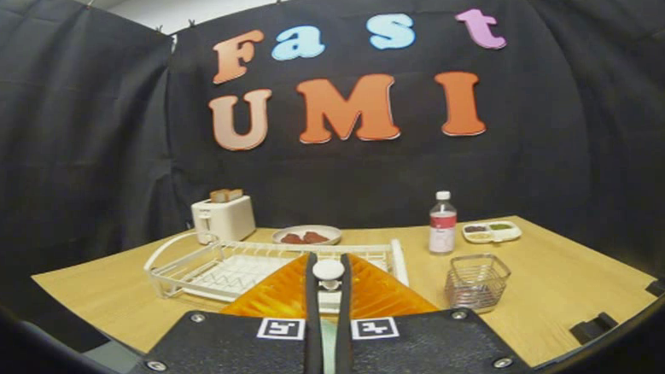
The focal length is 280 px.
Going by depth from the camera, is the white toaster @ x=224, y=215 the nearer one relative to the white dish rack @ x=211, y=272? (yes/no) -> no
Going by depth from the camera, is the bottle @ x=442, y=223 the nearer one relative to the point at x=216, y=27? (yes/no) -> yes
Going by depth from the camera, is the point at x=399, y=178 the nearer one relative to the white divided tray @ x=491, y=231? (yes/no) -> no
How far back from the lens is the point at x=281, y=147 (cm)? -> 101.1
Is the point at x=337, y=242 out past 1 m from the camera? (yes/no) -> no
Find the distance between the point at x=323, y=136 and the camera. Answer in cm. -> 97.0
